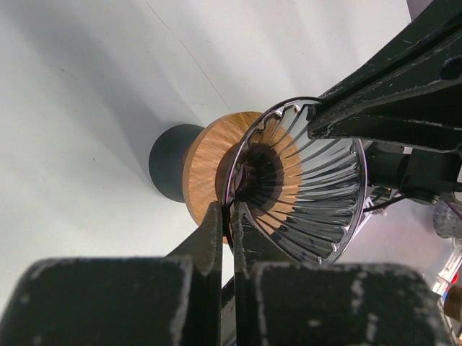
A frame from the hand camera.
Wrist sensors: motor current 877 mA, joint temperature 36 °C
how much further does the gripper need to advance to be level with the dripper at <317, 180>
I'd say 4.5 centimetres.

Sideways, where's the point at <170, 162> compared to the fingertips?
For the point at <170, 162>: 6.2 centimetres to the left.

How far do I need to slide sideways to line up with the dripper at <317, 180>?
Estimate: 6.3 centimetres to the right.

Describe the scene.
A black gripper is at a ribbed, cone-shaped piece with a dark rim, above a white surface. Beneath it is a dark object with a round, wood-coloured part. Some cluttered, colourful items are partly visible at the right edge.

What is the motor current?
The motor current is 877 mA.

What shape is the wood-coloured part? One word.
Round.

